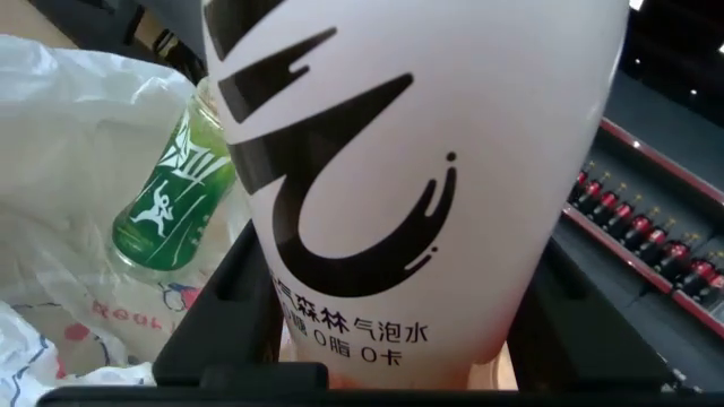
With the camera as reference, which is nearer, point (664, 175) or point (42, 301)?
point (42, 301)

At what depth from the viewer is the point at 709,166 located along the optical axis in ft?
5.816

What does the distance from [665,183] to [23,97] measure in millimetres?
2394

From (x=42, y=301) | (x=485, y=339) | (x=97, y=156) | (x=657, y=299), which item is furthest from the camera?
(x=657, y=299)

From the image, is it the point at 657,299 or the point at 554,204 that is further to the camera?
the point at 657,299

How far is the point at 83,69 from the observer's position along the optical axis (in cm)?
26.5

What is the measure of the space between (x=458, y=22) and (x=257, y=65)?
0.027 meters

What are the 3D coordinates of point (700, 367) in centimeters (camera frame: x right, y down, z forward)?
(139.3, 66.5, 149.2)

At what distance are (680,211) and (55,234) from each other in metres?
2.351

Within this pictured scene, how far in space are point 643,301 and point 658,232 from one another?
0.352m

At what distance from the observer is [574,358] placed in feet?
0.215

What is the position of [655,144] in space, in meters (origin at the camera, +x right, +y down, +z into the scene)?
(1.543, -0.316, 1.895)

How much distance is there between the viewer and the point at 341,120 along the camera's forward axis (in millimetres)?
52

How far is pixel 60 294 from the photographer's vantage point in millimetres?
256

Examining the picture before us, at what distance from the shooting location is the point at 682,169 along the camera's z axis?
69.30 inches

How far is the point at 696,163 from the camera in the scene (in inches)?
70.76

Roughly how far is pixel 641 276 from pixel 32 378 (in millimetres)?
2139

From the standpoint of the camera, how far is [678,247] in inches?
66.61

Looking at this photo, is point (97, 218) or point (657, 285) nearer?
point (97, 218)

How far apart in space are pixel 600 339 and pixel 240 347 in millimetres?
68

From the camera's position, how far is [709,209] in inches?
67.26

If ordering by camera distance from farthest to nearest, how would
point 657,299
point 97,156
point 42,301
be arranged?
1. point 657,299
2. point 97,156
3. point 42,301

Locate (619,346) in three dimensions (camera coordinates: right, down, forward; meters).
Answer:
(0.048, 0.026, 0.067)
